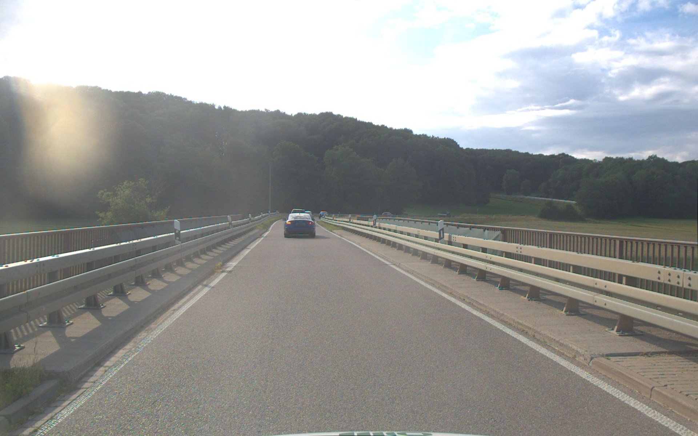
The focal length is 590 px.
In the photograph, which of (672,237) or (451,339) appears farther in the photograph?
(672,237)

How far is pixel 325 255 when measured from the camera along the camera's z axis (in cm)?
1867

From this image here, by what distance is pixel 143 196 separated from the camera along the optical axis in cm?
4512

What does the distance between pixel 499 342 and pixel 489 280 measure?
187 inches

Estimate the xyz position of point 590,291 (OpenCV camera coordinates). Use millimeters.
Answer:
(2903, 904, 7240)

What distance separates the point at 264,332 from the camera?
707 centimetres

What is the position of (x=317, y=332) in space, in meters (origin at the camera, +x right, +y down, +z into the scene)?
(-0.44, 1.36, 7.06)

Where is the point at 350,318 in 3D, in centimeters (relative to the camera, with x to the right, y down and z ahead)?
(-6, 135, 804)

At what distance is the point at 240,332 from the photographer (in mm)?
7011

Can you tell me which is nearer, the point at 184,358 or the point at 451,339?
the point at 184,358

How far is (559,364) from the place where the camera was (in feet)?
18.3

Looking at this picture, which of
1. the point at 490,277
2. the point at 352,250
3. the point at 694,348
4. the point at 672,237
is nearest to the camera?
the point at 694,348

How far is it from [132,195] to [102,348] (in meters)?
44.3

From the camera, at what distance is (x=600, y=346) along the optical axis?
235 inches

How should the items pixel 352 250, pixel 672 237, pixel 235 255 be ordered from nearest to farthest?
pixel 672 237 → pixel 235 255 → pixel 352 250

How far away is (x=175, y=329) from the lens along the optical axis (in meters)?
7.29

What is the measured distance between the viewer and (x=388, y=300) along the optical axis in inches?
372

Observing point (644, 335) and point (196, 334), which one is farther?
point (196, 334)

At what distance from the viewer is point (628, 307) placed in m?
7.47

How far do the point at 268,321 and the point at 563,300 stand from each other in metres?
4.34

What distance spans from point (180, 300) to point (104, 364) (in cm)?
378

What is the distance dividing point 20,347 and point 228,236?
20.3 metres

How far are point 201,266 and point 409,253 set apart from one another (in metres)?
6.60
